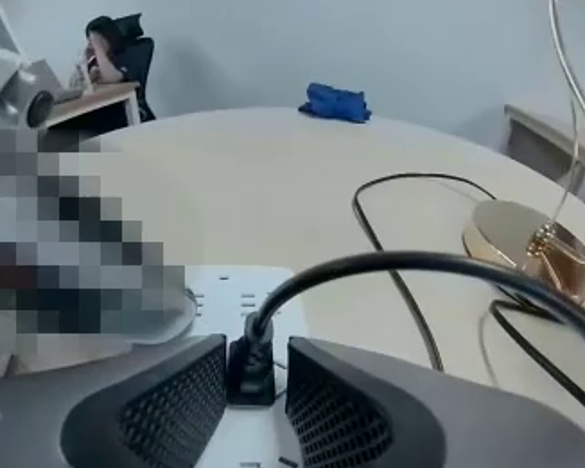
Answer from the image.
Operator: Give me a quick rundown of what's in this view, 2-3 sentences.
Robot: A white power strip sits on a pale curved table between two dark textured gripper fingers, with a black plug in it. Black cords run across the table near a shiny gold lamp-like base on the right, and a crumpled blue item lies near the far edge. In the background someone sits at a desk with a hand raised to their head, and part of the left side is pixelated.
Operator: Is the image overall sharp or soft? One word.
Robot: Soft
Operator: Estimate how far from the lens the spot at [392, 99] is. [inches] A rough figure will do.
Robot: 56
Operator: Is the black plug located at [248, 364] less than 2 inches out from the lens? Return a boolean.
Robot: False
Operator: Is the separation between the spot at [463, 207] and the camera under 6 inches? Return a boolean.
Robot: False
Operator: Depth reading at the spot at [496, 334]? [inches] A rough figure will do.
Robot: 7
